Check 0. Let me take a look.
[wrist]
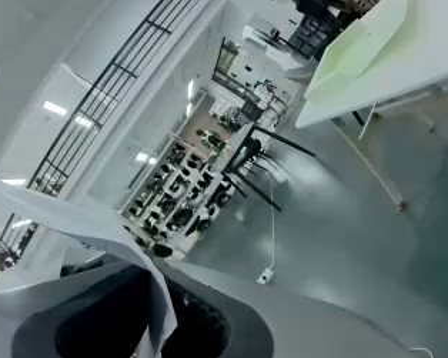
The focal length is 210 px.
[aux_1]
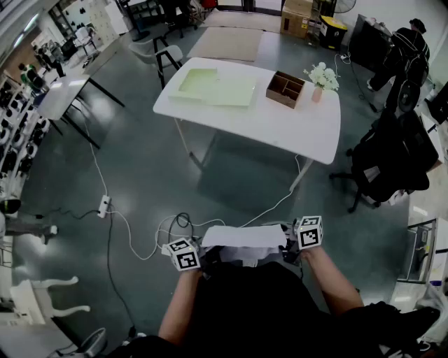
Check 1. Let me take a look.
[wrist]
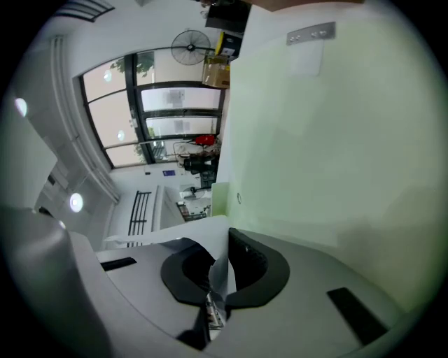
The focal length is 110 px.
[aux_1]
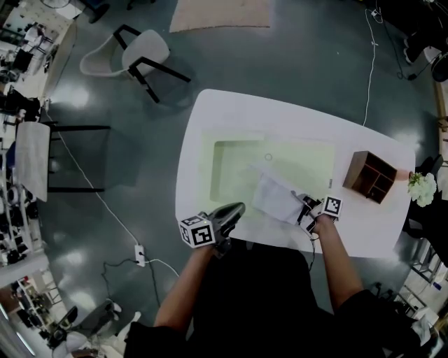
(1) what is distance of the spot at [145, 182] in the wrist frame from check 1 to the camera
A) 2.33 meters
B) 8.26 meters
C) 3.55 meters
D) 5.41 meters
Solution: C)
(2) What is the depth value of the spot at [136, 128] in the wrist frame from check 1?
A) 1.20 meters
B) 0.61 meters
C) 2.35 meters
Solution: C)
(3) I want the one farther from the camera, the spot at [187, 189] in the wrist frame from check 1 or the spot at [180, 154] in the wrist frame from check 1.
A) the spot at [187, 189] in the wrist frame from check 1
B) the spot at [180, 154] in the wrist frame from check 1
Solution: A)
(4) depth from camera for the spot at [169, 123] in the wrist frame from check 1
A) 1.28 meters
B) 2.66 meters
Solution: B)
